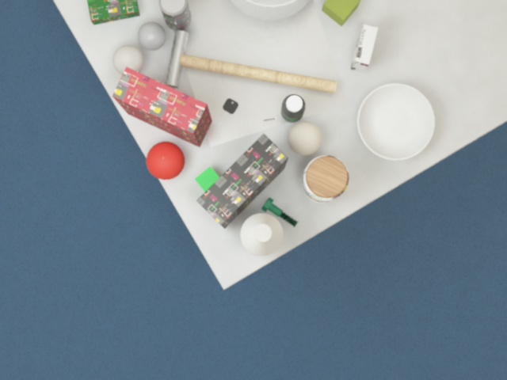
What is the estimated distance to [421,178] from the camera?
2.602 meters

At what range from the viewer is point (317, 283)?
258.2 cm

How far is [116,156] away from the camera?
2.605 meters

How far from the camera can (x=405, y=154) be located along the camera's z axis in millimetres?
1870

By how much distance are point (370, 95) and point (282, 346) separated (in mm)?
937

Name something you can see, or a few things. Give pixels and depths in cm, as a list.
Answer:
- box (364, 48): 182.5 cm
- bottle (292, 108): 180.4 cm

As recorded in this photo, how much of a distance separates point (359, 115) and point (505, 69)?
314mm

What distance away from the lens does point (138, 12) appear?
1.889 metres

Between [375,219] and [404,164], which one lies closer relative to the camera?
[404,164]

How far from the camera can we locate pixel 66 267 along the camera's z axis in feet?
8.478

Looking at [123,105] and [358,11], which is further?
[358,11]

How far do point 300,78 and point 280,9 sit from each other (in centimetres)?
14.1

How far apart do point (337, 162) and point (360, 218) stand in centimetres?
85.5

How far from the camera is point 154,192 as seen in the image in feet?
8.526

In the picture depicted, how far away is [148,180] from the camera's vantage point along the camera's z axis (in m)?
2.601

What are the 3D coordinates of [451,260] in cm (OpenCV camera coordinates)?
(53.5, 18.9, 258.6)

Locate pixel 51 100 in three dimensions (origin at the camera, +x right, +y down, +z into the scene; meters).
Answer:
(-0.549, -0.245, 2.616)
